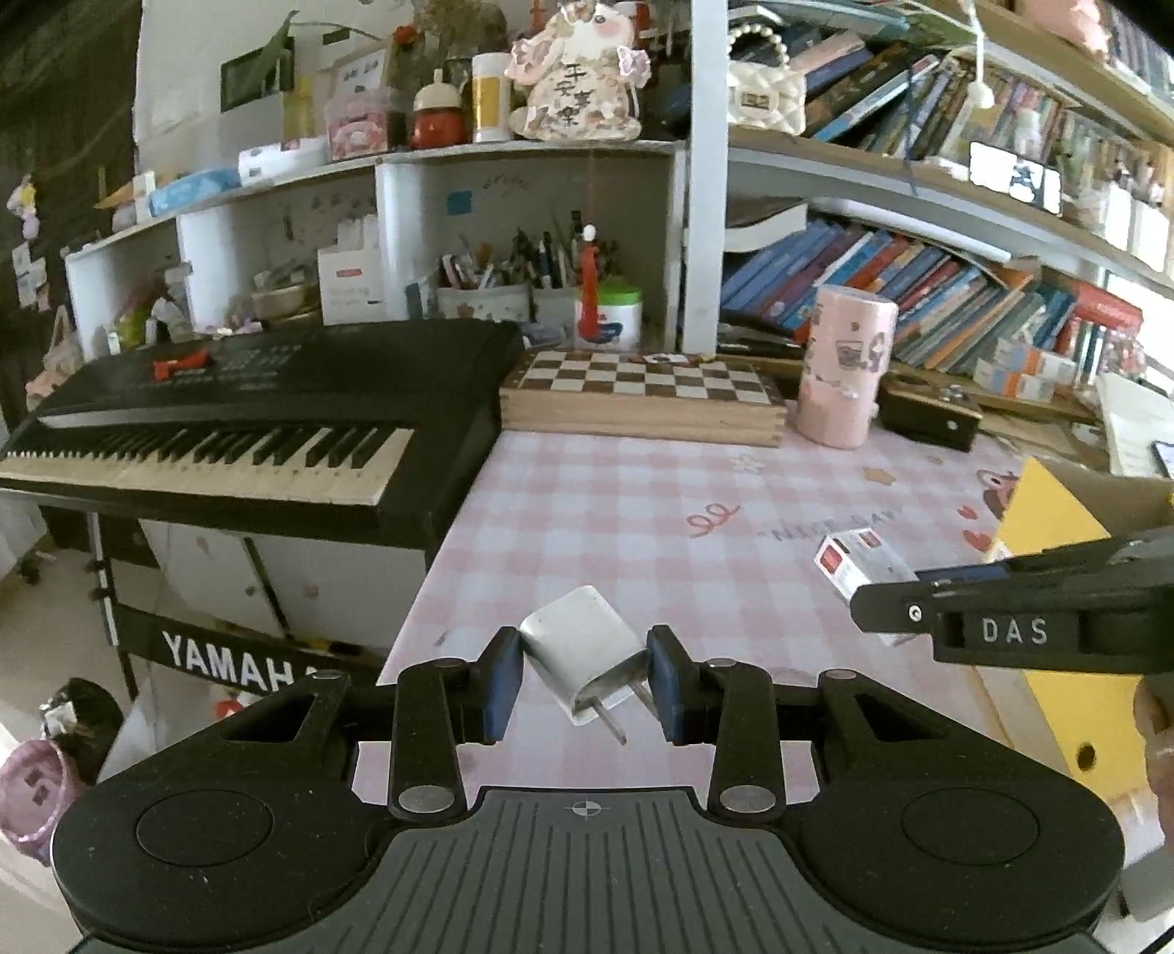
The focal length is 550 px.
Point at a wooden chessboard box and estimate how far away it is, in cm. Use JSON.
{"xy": [560, 392], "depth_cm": 53.1}
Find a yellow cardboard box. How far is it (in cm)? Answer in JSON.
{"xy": [1062, 501], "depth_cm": 25.6}
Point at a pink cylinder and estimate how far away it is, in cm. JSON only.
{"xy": [850, 346], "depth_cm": 48.6}
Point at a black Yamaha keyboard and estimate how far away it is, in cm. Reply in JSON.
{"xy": [348, 432], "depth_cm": 51.3}
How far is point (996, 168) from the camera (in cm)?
47.9
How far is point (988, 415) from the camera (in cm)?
63.7
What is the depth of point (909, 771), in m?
0.06
